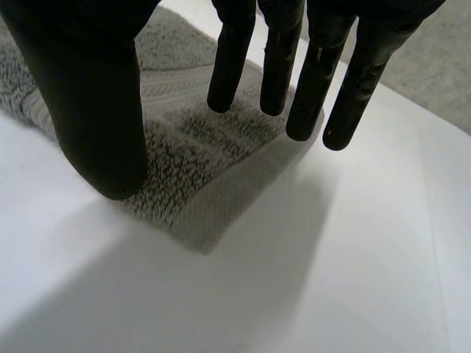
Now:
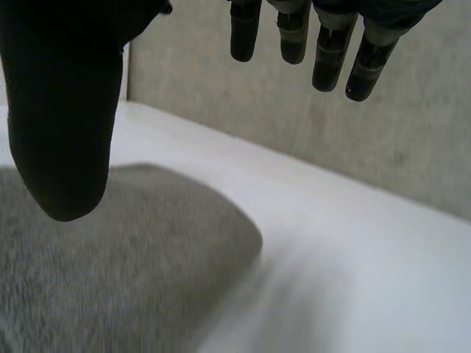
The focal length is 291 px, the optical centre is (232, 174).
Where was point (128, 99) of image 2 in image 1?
out of view
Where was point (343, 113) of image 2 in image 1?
out of view
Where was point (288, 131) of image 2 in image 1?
out of view
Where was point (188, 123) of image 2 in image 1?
out of view
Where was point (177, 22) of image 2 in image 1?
out of view
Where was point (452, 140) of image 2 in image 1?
out of view
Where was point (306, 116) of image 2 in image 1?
out of view
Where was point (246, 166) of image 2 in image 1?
out of view
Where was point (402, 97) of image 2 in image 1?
out of view
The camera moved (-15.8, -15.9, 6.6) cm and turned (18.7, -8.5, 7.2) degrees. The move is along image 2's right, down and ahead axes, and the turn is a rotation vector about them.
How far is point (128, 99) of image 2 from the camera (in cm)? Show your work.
Same point in image 1: out of view, so can't triangulate
Estimated depth ≈ 92.3 cm
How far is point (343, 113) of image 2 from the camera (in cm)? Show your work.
Same point in image 1: out of view, so can't triangulate
Estimated depth ≈ 59.8 cm
